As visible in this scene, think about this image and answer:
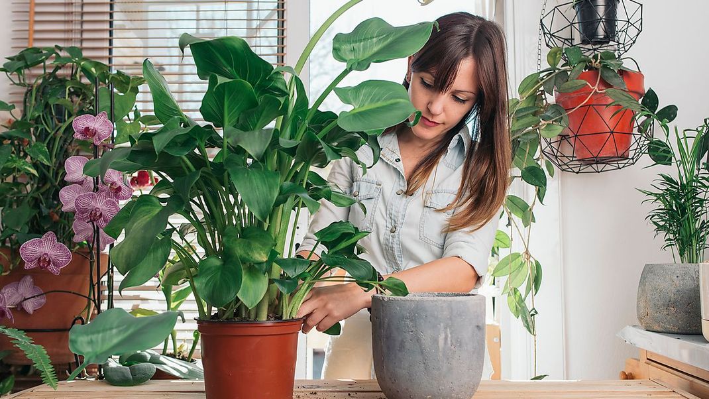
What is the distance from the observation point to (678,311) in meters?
1.13

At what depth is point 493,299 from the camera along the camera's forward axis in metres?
2.29

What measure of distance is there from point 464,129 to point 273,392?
823mm

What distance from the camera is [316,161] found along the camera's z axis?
2.17 ft

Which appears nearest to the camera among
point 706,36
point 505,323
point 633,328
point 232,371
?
point 232,371

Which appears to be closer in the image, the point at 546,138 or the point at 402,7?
the point at 546,138

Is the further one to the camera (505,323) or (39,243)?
(505,323)

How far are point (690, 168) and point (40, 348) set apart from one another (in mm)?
1257

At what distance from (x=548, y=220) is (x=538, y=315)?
281mm

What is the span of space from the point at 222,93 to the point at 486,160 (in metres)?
0.82

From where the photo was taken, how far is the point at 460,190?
1.25m

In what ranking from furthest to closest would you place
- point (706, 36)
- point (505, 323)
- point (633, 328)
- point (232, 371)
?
1. point (505, 323)
2. point (706, 36)
3. point (633, 328)
4. point (232, 371)

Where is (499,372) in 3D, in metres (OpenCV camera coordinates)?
(0.54, 0.64, 2.18)

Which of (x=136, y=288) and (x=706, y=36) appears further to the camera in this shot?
(x=136, y=288)

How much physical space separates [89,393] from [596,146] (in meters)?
1.30

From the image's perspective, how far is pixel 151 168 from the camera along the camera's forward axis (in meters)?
0.64

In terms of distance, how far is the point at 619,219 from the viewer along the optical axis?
1.64 m

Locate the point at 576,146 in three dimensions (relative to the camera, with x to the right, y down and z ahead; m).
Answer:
(0.60, -0.14, 1.58)

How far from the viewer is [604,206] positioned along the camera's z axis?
1.67 meters

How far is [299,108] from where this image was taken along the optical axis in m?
0.65

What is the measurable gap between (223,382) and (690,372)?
32.7 inches

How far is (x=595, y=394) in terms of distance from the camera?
78 cm

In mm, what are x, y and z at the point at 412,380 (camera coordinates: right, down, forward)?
(63, 196, 637)
